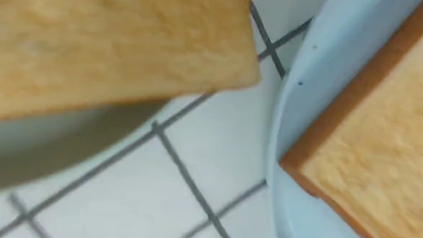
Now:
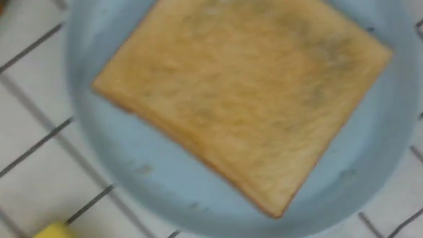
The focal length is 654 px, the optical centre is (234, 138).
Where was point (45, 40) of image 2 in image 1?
hidden
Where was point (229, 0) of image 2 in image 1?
out of view
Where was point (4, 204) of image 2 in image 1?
out of view
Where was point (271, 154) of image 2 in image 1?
out of view
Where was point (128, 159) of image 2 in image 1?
out of view
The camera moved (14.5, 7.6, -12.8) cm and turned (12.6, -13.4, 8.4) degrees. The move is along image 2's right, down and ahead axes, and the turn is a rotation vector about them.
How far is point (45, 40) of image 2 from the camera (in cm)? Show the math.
Same point in image 1: hidden, so can't triangulate
Depth ≈ 33.8 cm
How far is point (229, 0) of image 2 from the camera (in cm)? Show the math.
Same point in image 1: out of view, so can't triangulate
Depth ≈ 33.8 cm
